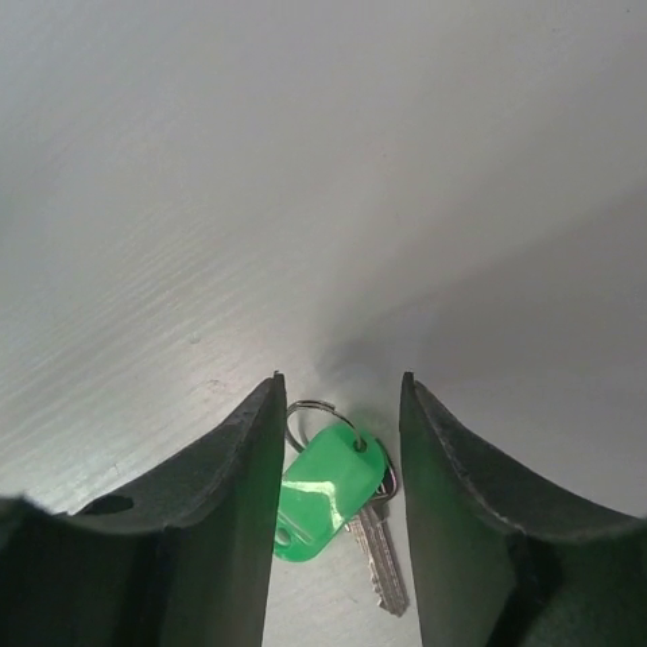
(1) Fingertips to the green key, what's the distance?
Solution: Distance from the claw tips to the green key is estimated at 2.7 cm.
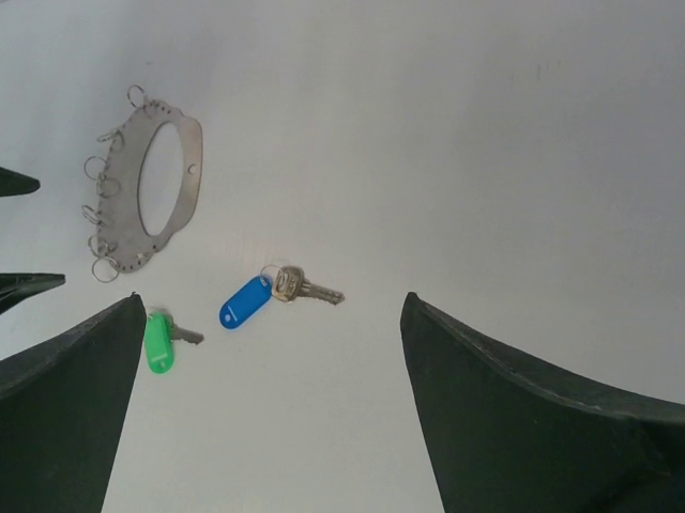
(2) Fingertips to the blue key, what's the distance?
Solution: Distance from the claw tips to the blue key is estimated at 18.5 cm.
